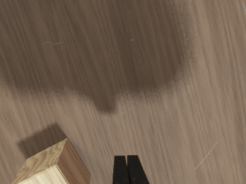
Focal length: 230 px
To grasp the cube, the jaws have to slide left.
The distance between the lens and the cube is 140 millimeters.
